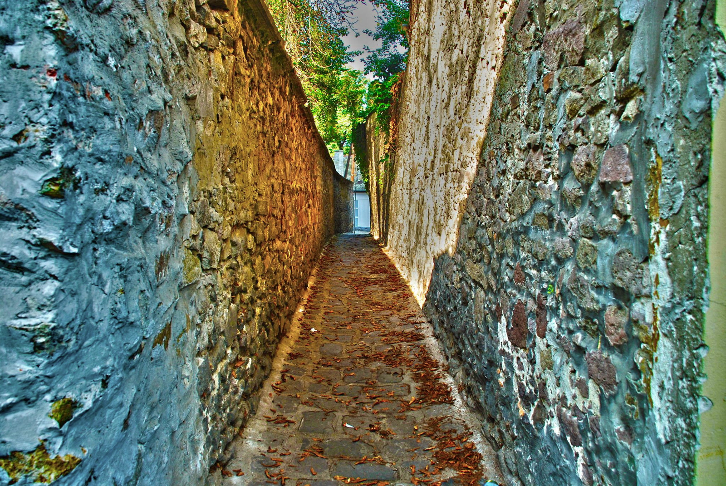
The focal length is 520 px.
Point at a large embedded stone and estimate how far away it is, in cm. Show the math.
Location: (564, 44)
Edge pixels: (546, 67), (581, 22)
Size in pixels = sqrt((581 - 546)^2 + (67 - 22)^2) = 57 px
True size: about 25.0 cm
Distance = focal length * true size / size in pixels = 520 * 25.0 / 57 = 228.1 cm
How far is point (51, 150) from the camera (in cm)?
149.7
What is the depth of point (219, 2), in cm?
281.2
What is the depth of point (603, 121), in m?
1.972
